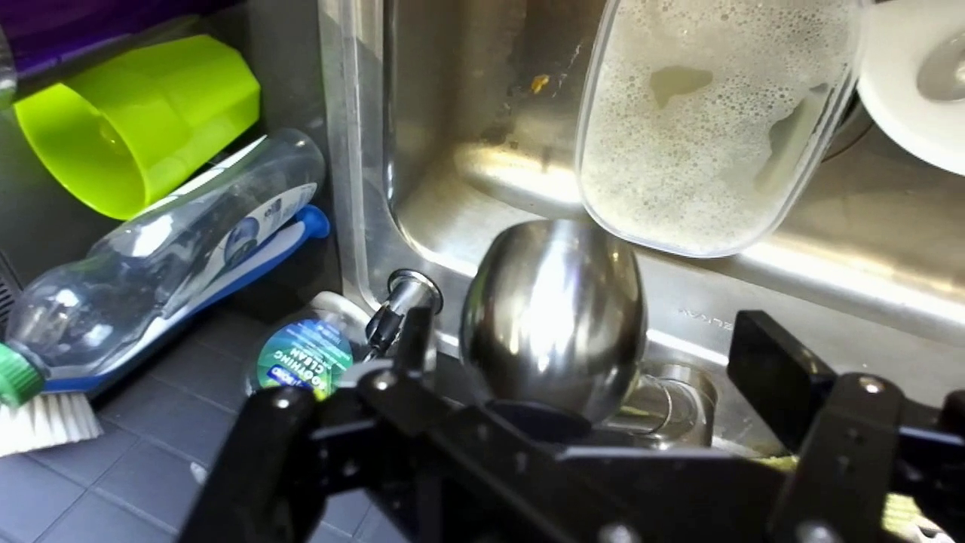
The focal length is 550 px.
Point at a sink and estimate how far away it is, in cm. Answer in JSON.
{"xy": [468, 99], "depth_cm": 45.0}
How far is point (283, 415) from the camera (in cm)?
10.1
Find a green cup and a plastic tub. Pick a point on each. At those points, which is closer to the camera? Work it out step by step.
Green cup: at (177, 112), depth ≈ 32.1 cm
Plastic tub: at (682, 246), depth ≈ 41.5 cm
Comparison: 32.1 < 41.5
Answer: green cup
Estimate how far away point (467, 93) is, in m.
0.45
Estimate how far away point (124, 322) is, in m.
0.29
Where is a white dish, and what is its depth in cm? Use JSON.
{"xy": [889, 91], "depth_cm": 32.8}
